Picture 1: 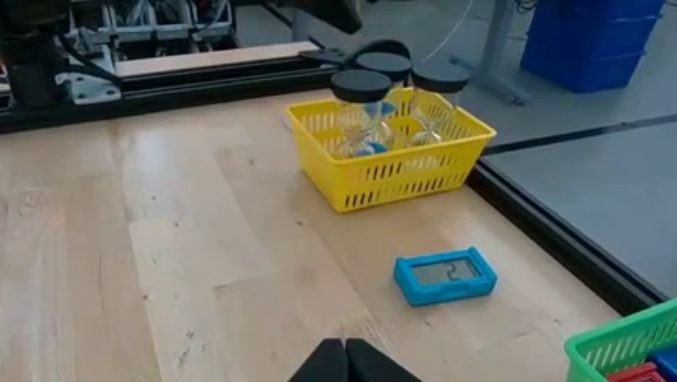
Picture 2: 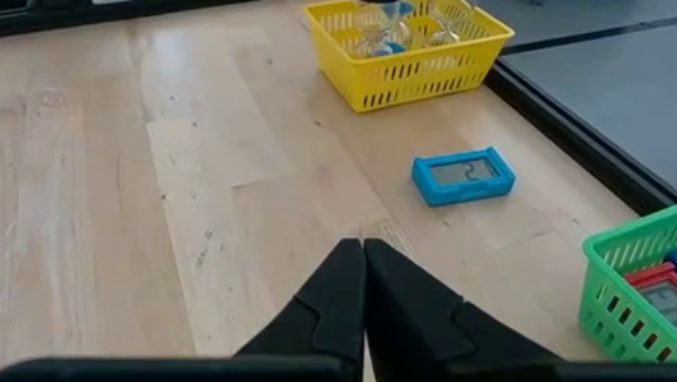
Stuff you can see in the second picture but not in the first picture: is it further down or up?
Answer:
down
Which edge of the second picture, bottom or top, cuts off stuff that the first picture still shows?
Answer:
top
